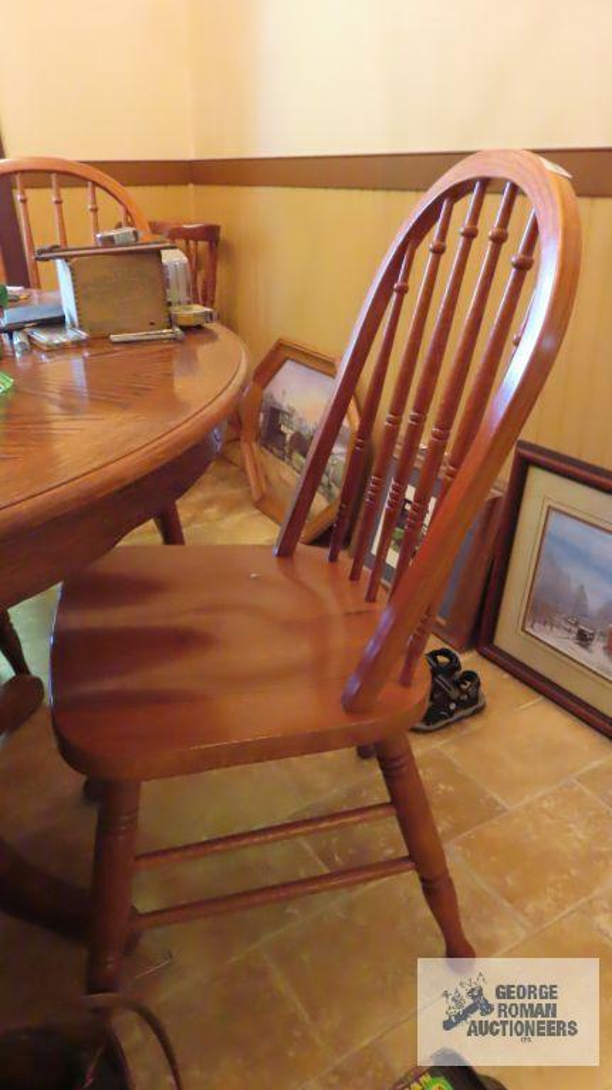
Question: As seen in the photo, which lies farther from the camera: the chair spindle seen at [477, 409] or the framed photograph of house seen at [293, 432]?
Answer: framed photograph of house

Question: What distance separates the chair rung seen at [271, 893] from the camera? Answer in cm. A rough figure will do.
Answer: 105

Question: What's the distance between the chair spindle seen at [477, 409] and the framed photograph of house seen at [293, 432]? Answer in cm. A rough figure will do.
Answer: 142

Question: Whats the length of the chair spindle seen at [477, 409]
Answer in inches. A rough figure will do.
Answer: 19

